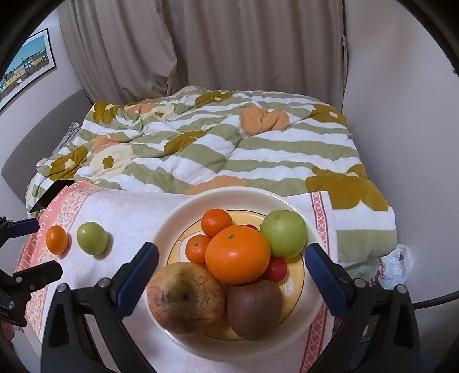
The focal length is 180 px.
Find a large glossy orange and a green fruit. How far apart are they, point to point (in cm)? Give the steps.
Large glossy orange: at (238, 254), depth ≈ 13.7 cm
Green fruit: at (284, 228), depth ≈ 16.0 cm
Gap across the image ≈ 4.8 cm
Depth gap = 16.0 - 13.7 = 2.3 cm
Distance = √(gap across the image² + depth gap²) = √(4.8² + 2.3²) = 5.3 cm
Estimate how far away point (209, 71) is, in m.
1.024
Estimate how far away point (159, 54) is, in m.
0.819
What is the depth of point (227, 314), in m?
0.133
